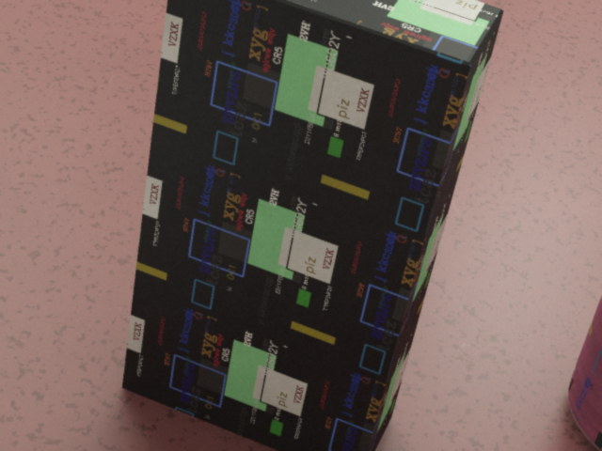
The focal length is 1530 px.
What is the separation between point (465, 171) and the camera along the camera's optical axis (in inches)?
28.42

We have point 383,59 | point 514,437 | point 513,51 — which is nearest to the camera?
point 383,59

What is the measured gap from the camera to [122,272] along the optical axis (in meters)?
0.63

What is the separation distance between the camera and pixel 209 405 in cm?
56.4

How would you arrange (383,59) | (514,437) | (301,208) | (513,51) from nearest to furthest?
(383,59)
(301,208)
(514,437)
(513,51)

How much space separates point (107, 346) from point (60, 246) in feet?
0.20

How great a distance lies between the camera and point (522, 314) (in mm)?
647

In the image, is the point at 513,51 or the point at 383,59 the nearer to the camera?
the point at 383,59

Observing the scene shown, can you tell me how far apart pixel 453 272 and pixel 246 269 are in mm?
165

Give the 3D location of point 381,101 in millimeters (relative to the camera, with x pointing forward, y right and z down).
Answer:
(463, 24, -38)

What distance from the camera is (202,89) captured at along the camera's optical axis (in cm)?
48.6

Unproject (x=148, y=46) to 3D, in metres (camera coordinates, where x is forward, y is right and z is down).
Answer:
(0.763, -0.076, -0.089)

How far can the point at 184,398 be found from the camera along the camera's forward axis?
56.7 centimetres

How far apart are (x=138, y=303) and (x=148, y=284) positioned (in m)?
0.01

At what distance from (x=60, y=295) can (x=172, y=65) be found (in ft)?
0.52

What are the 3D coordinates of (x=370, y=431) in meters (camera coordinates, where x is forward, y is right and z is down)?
(0.541, 0.024, 0.073)

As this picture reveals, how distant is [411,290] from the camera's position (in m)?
0.50

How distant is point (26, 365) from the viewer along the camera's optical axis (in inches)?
22.78

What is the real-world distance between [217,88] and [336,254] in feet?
0.22

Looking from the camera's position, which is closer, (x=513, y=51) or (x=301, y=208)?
(x=301, y=208)

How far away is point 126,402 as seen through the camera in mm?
572

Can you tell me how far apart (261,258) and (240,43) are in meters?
0.08
